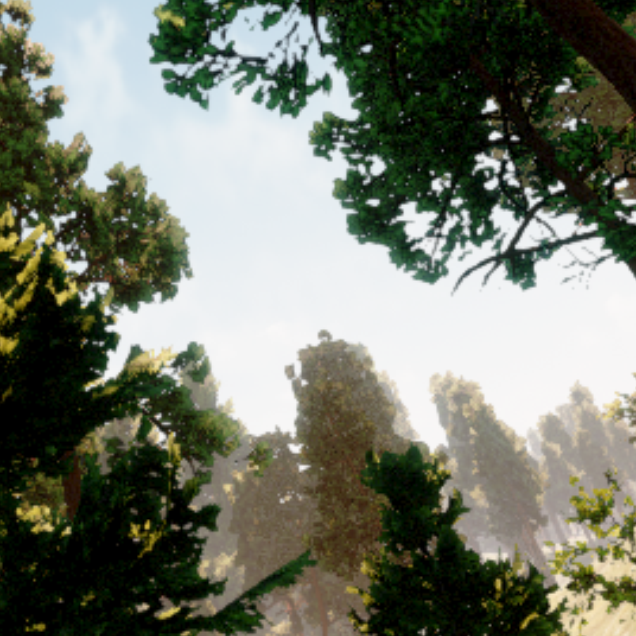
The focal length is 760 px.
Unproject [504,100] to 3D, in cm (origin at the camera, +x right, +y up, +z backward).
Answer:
(427, 539, -1948)

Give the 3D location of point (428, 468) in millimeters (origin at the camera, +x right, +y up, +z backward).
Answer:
(1411, -2103, -11656)

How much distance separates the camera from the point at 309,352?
79740mm

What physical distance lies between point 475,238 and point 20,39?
46.8 ft

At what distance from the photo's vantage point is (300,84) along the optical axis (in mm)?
11102

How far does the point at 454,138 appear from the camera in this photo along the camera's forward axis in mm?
19426

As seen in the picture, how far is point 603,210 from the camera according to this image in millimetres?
14841

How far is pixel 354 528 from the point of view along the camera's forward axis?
170 feet

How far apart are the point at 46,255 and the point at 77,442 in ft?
5.77

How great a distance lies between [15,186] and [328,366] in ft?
212

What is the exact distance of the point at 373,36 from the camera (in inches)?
723

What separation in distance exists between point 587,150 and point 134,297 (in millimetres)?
13139

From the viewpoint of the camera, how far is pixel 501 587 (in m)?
11.0

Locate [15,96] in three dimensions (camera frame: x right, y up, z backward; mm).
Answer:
(-8543, 6266, -19676)

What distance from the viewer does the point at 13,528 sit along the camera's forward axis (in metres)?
5.79

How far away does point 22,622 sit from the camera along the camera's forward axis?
6233 mm
